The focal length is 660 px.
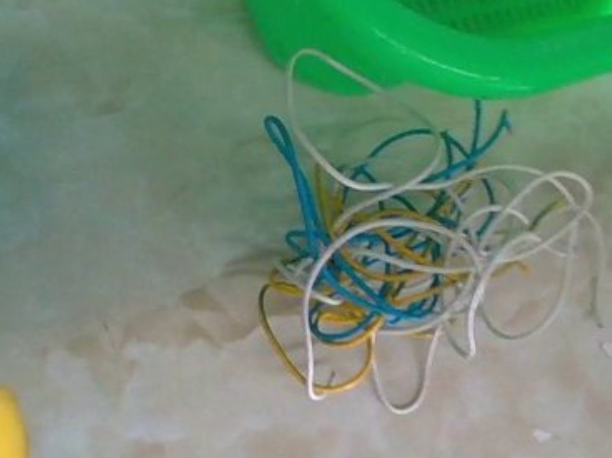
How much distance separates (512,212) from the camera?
0.259m

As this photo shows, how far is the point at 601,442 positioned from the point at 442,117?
14.6 centimetres

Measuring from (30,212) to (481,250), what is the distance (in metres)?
0.157

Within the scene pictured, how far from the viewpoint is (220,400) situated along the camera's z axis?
21.2cm

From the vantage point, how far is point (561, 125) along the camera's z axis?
0.289 m

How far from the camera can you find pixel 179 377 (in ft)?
0.686

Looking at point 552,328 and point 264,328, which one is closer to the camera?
point 264,328

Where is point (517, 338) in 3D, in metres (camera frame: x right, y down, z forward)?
(0.083, 0.043, 0.257)

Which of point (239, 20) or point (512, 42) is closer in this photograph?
point (512, 42)

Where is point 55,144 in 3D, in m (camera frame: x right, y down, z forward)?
(-0.079, -0.027, 0.209)

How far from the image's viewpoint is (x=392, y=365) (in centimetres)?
23.6

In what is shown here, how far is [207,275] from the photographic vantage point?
21.8 centimetres

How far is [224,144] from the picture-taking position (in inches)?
9.01

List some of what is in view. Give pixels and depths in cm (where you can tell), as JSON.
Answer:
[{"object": "tabletop", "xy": [69, 263], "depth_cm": 20.4}, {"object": "cables", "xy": [404, 257]}]

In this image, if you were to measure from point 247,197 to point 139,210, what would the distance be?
0.037 m

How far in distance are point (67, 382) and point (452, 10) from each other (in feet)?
0.676

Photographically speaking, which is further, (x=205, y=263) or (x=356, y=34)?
(x=205, y=263)

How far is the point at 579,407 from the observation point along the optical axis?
26.2cm
